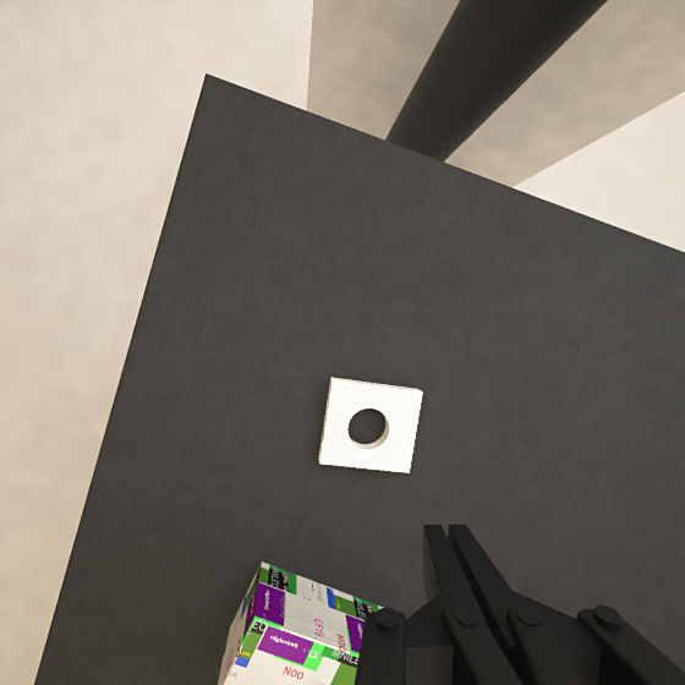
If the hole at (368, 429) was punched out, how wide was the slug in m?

0.028

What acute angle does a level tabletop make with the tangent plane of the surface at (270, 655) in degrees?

0

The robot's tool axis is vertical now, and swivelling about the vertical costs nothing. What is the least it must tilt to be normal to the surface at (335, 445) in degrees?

0

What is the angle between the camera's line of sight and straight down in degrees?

8

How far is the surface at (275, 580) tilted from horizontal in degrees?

90

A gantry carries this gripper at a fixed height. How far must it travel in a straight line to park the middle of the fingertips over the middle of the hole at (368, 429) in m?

0.013

